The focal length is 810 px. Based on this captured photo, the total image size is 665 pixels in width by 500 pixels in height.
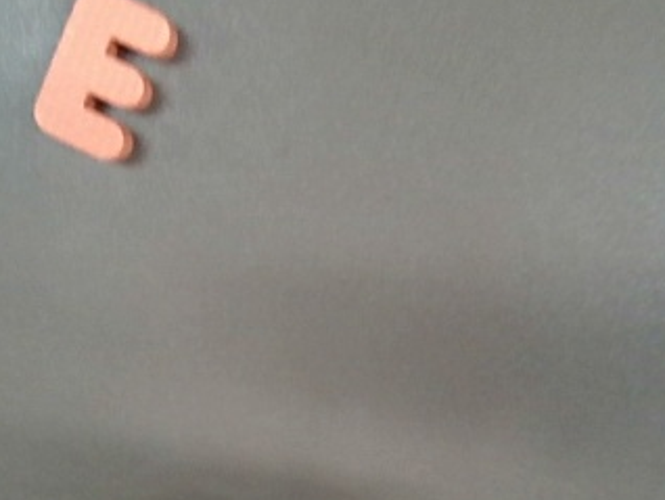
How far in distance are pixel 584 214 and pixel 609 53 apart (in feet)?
0.111

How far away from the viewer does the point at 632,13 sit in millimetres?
175

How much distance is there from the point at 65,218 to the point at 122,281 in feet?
0.060

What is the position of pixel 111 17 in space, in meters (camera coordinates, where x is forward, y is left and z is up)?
(0.169, 0.045, 0.047)

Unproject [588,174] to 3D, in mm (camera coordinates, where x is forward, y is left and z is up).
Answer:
(178, -55, 16)

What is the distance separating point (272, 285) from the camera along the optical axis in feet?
0.591

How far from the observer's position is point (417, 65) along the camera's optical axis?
0.177 meters

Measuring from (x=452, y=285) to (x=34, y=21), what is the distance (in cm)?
10.6

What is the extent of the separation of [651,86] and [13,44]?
13.6 centimetres

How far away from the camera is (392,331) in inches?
7.10

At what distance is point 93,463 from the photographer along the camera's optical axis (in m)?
0.184

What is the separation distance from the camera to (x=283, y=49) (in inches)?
6.96

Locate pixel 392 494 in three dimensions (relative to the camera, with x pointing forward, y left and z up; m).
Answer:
(0.183, -0.014, -0.057)

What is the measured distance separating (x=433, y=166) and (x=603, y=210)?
38mm

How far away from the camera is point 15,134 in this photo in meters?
0.179

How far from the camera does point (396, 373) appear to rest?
0.181 m

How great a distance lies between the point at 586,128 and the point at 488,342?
50 mm

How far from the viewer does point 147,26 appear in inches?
6.66
